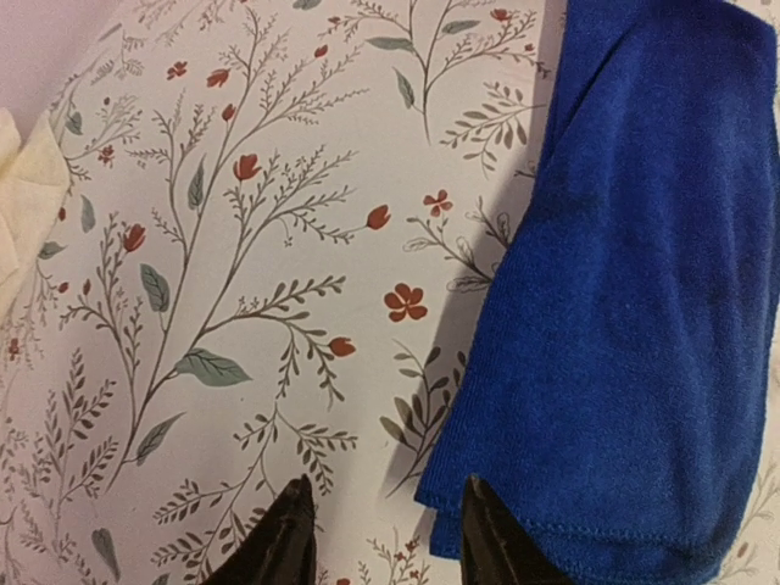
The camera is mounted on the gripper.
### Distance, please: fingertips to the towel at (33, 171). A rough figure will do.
31 centimetres.

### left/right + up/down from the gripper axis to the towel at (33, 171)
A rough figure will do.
25 centimetres left; 7 centimetres up.

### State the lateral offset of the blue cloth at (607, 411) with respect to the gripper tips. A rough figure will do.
8 centimetres right.

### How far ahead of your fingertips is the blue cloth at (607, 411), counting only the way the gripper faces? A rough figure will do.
4 centimetres.

